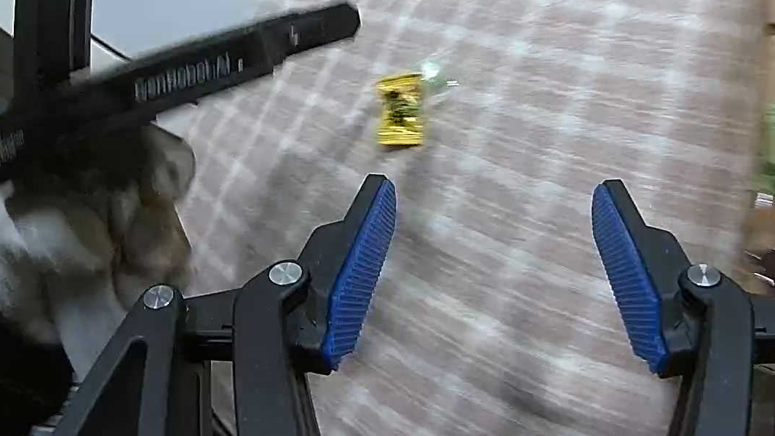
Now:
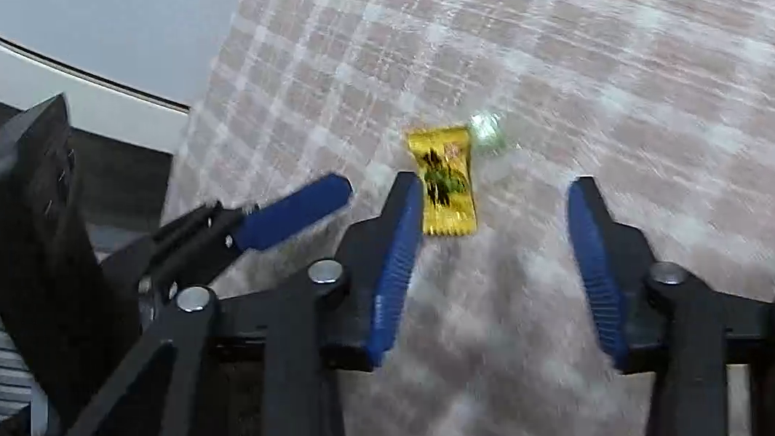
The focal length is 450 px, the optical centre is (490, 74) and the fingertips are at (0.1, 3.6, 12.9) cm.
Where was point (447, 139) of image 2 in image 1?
[405, 82]
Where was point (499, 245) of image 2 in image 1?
[438, 151]
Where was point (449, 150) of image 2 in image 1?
[406, 88]
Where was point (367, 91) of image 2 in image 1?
[351, 64]
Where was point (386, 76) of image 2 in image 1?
[365, 52]
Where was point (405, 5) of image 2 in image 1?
[381, 6]
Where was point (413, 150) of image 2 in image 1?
[381, 91]
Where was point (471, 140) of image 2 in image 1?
[422, 80]
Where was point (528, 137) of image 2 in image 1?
[460, 78]
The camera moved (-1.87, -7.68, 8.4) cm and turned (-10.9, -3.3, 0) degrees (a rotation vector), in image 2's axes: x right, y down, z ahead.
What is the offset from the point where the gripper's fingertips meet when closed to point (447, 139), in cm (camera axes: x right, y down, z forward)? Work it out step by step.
In image 1: (405, 82)
Lens distortion: small
Corrected for the turn = (405, 82) rotated by (10.9, 3.3, 0) degrees = (431, -4)
Parallax in y = -4 − 139 = -143 px
Pixels from centre = -4 − 74 = -78 px
Depth = (focal length × move down − pixels from centre × move ahead) ÷ parallax = (450 × (-7.68) − (-78) × 8.4) ÷ (-143) = (-3456 − (-655.2)) ÷ (-143) = -2800.8 ÷ (-143) = 19.6 cm
Right of the camera = (x − centre x) × depth ÷ focal length = (447 − 490) × 19.6 ÷ 450 = -1.9 cm
Down from the camera = (y − centre y) × depth ÷ focal length = (139 − 74) × 19.6 ÷ 450 = 2.8 cm
Offset = (right, down, depth) − fingertips = (-1.9, 2.8, 19.6) − (0.1, 3.6, 12.9) = (-2.0, -0.8, 6.7) cm
Would closing now pinch that exact spot? no
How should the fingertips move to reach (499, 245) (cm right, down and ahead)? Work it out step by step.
In image 1: (438, 151)
Lens distortion: small
Corrected for the turn = (438, 151) rotated by (10.9, 3.3, 0) degrees = (465, 64)
Parallax in y = 64 − 245 = -181 px
Pixels from centre = 64 − 74 = -10 px
Depth = (focal length × move down − pixels from centre × move ahead) ÷ parallax = (450 × (-7.68) − (-10) × 8.4) ÷ (-181) = (-3456 − (-84)) ÷ (-181) = -3372 ÷ (-181) = 18.6 cm
Right of the camera ≈ 0.4 cm
Down from the camera ≈ 7.5 cm
Offset = (right, down, depth) − fingertips = (0.4, 7.5, 18.6) − (0.1, 3.6, 12.9) = (0.3, 3.9, 5.7) cm
Would closing now pinch that exact spot? no
